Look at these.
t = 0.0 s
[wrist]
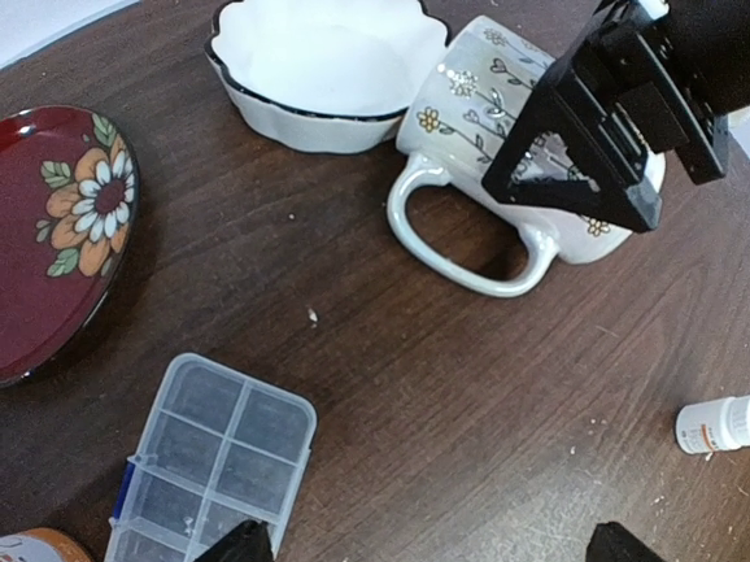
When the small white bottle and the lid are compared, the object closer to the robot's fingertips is the lid.
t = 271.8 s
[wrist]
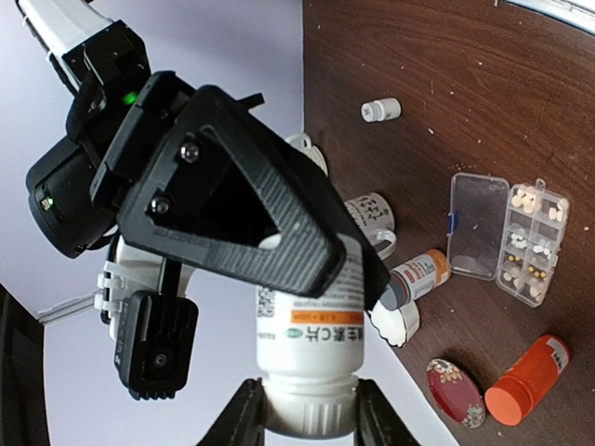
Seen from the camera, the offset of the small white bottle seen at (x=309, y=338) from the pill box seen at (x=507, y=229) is 22.1 cm to the left, 3.1 cm down and 21.9 cm back.
